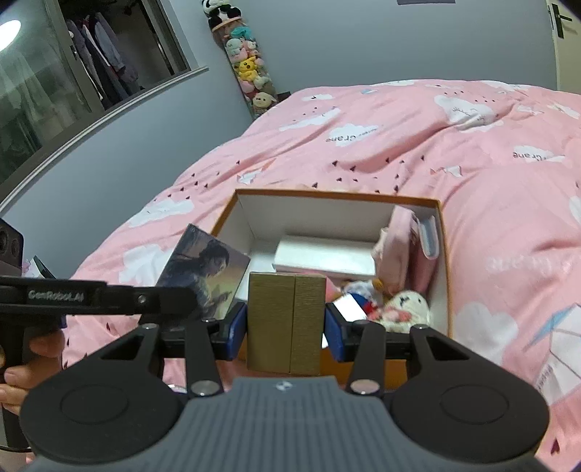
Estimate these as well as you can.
is the plush toy at (403, 309) more distant from the lens than the white box at (327, 256)
no

Estimate the extra distance from the camera to the pink bedspread at (399, 145) compared with the gold box at (286, 323).
16.8 inches

What margin of depth does the spot at (412, 36) have over the pink pouch at (396, 254)?
40.0 inches

Compare the orange box at (445, 261) with the spot at (264, 56): which one is closer to the camera?
the orange box at (445, 261)

